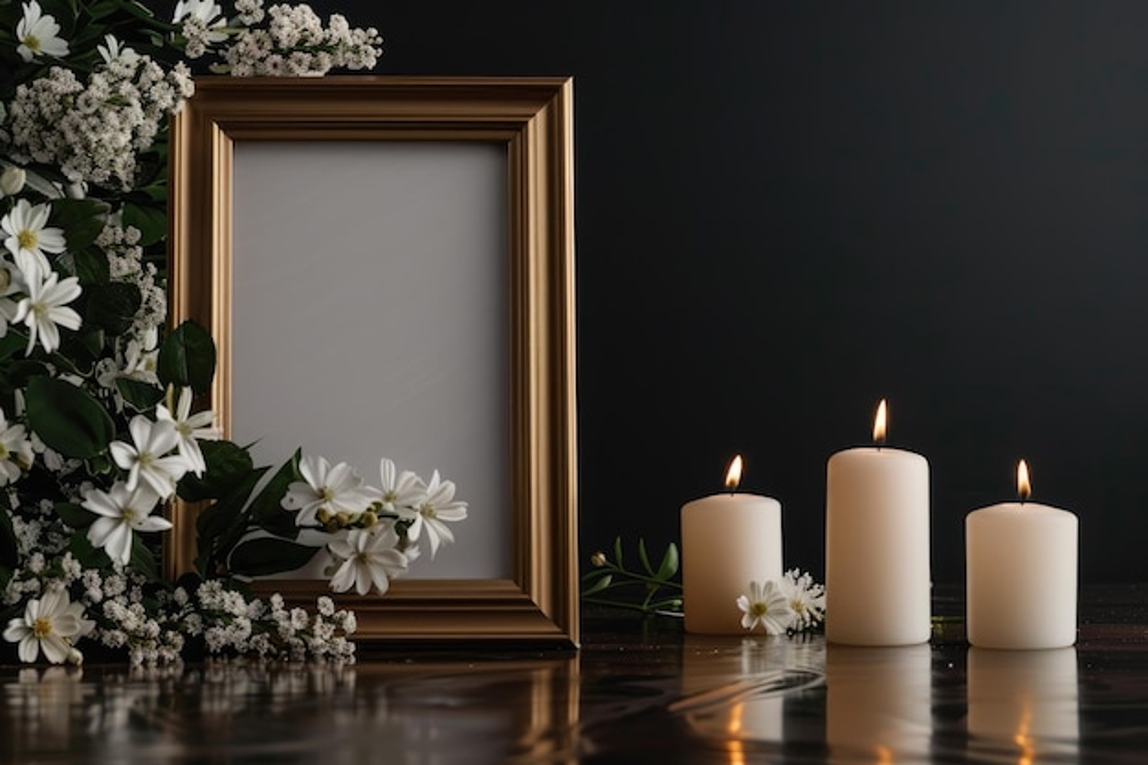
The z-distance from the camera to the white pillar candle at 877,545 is 4.3 ft.
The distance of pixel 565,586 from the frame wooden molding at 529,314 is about 0.5 ft.
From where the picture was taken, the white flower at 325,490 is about 4.0 ft away.
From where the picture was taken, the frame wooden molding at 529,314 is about 4.2 ft away.
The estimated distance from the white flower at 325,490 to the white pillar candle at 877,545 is 1.1 ft.
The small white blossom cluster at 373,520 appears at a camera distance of 4.0 ft.
